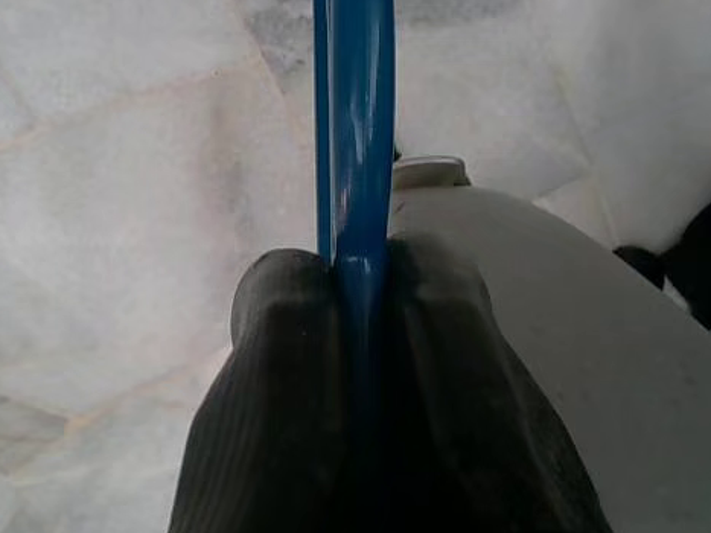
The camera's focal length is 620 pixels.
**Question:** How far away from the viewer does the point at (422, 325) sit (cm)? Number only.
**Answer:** 6.9

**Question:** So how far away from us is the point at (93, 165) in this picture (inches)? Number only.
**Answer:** 23.3

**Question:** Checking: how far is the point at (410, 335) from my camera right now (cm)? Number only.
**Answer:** 6.9

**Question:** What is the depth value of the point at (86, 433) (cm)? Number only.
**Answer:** 66.0

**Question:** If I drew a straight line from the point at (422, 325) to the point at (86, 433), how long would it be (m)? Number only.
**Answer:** 0.685

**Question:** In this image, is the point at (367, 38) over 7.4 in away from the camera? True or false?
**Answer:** false

